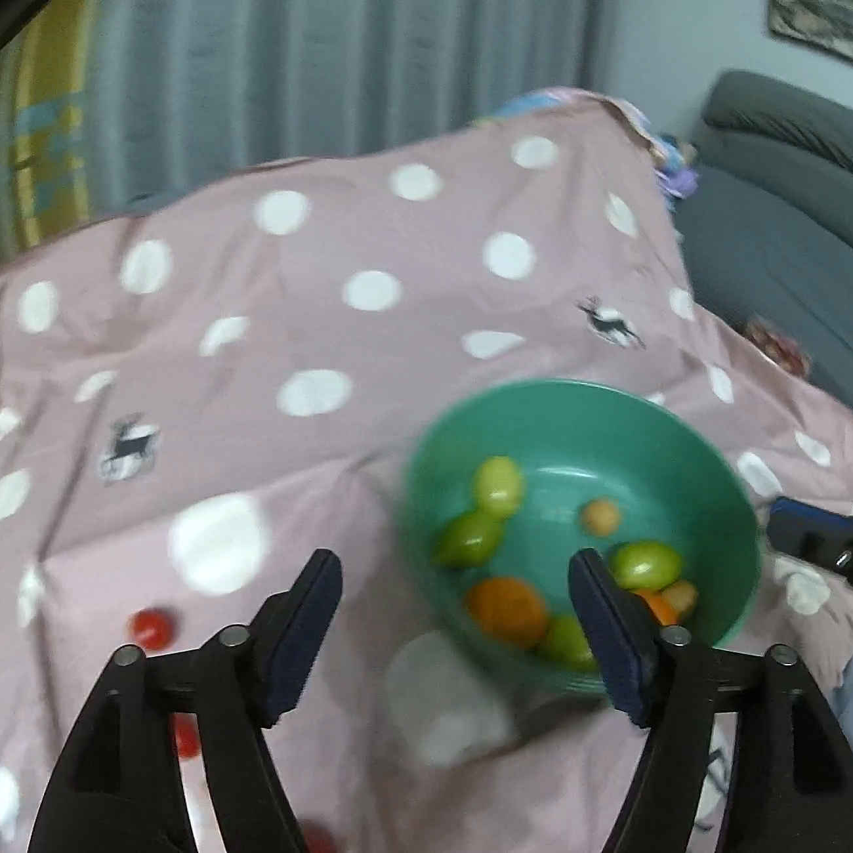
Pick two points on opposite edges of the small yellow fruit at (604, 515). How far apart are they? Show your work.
Physical size ≈ 2.9 cm
Edges: (582, 527), (619, 509)
Apparent size = √((619 - 582)² + (527 - 509)²) = 41 px
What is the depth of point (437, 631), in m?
0.189
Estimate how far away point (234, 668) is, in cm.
6.1
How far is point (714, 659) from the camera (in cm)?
6.2
